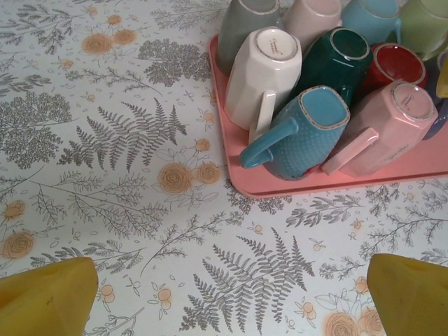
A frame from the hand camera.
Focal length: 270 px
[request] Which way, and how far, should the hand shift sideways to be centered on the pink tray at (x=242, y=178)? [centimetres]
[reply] 1.6 centimetres right
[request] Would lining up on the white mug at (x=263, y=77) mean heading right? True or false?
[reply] true
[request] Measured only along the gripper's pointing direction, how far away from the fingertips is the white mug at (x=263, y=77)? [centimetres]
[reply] approx. 23.0 centimetres
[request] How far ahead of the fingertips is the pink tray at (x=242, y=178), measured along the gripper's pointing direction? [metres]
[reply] approx. 0.231 metres
